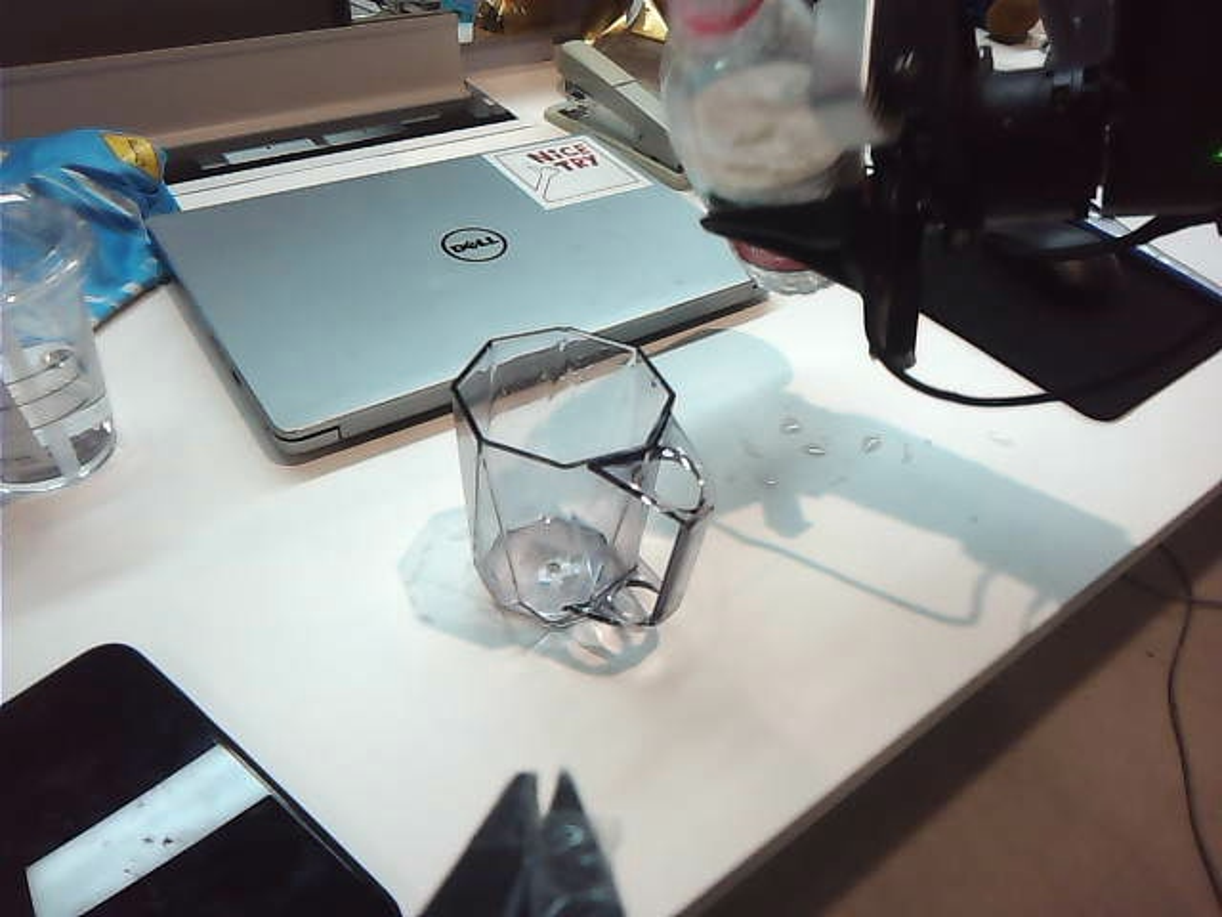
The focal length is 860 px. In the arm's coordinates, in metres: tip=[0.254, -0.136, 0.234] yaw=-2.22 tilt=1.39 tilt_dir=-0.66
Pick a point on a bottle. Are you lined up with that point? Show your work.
Bottle: pixel (757, 104)
Going straight down, the gripper lands: below the picture
Error right in the picture ~ 0.052 m
Error up in the picture ~ 0.273 m
Picture right, in the arm's axes = (cos(yaw), sin(yaw)) = (cos(-2.22), sin(-2.22)) = (-0.605, -0.797)
Picture up, in the arm's axes = (-sin(yaw), cos(yaw)) = (0.797, -0.605)
Move = error right * picture right + error up * picture up = 0.052 * (-0.605, -0.797) + 0.273 * (0.797, -0.605) = (0.186, -0.207) m
New position = tip + move = (0.254, -0.136) + (0.186, -0.207) = (0.440, -0.343) m
Distance to move = sqrt(0.186**2 + (-0.207)**2) = 0.278 m
Lined up (within 0.02 m)? 0.278 >= 0.02, so no
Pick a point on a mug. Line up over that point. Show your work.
Mug: pixel (571, 476)
Going straight down, the gripper lands: below the picture
Error right in the picture ~ -0.007 m
Error up in the picture ~ 0.174 m
Picture right, in the arm's axes = (cos(yaw), sin(yaw)) = (cos(-2.22), sin(-2.22)) = (-0.605, -0.797)
Picture up, in the arm's axes = (-sin(yaw), cos(yaw)) = (0.797, -0.605)
Move = error right * picture right + error up * picture up = -0.007 * (-0.605, -0.797) + 0.174 * (0.797, -0.605) = (0.143, -0.100) m
New position = tip + move = (0.254, -0.136) + (0.143, -0.100) = (0.397, -0.236) m
Distance to move = sqrt(0.143**2 + (-0.100)**2) = 0.174 m
Lined up before moving (within 0.02 m)? 0.174 >= 0.02, so no
